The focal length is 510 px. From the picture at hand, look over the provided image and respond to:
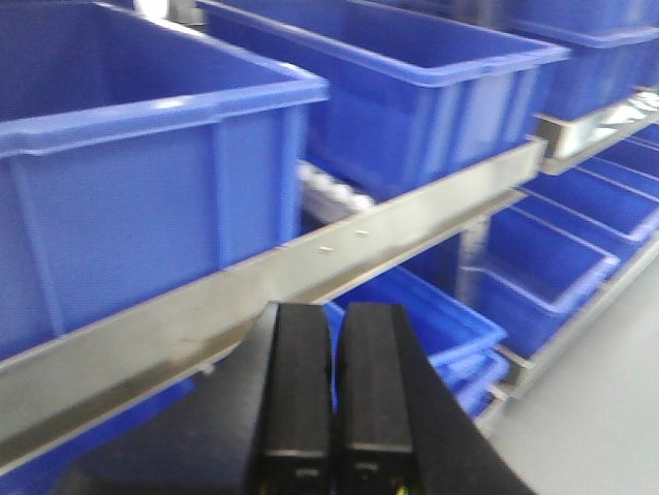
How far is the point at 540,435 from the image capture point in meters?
1.506

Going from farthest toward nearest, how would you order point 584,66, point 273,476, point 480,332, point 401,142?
point 480,332 > point 584,66 > point 401,142 > point 273,476

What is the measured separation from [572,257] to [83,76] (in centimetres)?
145.2

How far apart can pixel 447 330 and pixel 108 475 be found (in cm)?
124.4

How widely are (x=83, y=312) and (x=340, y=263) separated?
0.971ft

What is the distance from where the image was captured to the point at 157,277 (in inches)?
15.92

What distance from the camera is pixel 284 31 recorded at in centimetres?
66.2

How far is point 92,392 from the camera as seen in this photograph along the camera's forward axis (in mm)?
414

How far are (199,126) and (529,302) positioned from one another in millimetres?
1203

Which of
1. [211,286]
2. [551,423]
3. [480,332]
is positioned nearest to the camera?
[211,286]

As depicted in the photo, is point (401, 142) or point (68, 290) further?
point (401, 142)

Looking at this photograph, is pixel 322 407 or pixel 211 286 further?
pixel 211 286

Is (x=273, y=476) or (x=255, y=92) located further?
(x=255, y=92)

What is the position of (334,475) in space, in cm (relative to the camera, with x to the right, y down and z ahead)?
(0.1, 3.7, 8.5)

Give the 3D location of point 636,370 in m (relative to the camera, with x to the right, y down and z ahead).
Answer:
(1.067, 0.426, 1.839)

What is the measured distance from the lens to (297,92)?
0.446 meters

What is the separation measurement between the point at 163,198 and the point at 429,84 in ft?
1.091

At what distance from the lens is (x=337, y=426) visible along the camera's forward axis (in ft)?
0.291

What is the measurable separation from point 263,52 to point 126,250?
0.449 metres

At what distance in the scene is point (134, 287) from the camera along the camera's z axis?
39.3 cm

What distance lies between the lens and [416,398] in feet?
0.287

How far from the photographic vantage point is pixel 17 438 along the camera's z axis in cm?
38.9

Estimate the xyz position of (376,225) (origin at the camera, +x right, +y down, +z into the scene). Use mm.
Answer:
(57, -27, 627)
